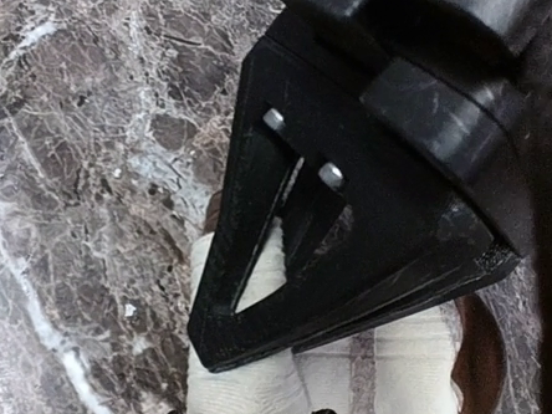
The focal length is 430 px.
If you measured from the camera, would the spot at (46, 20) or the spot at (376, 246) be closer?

the spot at (376, 246)

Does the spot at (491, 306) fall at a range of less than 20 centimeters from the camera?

yes

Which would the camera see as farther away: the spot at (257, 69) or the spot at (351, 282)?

the spot at (257, 69)

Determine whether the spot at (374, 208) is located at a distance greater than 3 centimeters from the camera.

yes

